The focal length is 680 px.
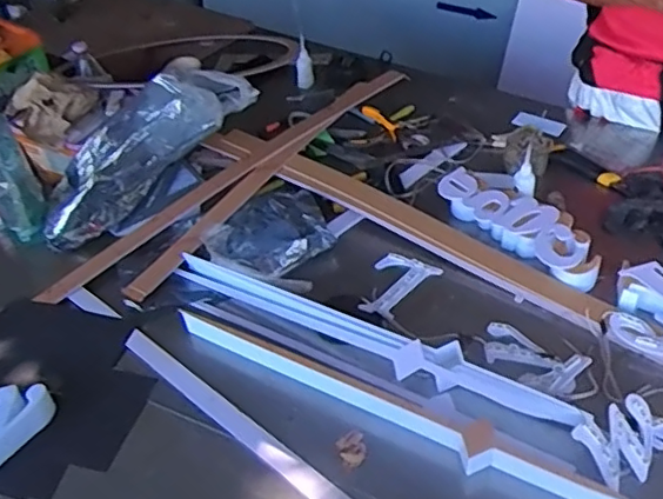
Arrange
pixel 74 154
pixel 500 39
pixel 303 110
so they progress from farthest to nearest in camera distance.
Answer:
1. pixel 500 39
2. pixel 303 110
3. pixel 74 154

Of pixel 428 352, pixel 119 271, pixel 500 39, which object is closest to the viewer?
pixel 428 352

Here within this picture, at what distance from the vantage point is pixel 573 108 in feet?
4.438

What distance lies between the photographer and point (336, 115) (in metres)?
1.347

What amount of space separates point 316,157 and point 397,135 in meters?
0.160

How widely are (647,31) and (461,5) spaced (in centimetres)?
132.3

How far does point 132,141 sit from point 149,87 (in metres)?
0.097

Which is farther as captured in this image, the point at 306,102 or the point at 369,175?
the point at 306,102

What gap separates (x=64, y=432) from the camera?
0.927m

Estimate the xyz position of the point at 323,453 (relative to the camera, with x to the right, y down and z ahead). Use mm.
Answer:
(-9, 248, 831)

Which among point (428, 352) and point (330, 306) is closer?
point (428, 352)

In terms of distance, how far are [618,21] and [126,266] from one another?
0.973 metres

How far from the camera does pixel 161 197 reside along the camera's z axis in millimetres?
1307

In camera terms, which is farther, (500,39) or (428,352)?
(500,39)

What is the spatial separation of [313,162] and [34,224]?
0.525 metres

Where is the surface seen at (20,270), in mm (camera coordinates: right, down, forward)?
(-549, 36, 1205)

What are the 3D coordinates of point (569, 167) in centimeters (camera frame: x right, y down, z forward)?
(42.0, -14.4, 120.5)

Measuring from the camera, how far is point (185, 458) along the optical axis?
85.6 centimetres

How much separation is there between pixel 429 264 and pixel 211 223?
38.5 cm

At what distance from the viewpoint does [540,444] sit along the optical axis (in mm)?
821

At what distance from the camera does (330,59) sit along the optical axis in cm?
161.9

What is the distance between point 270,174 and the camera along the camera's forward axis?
1.247 metres

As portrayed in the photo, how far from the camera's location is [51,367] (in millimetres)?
1005
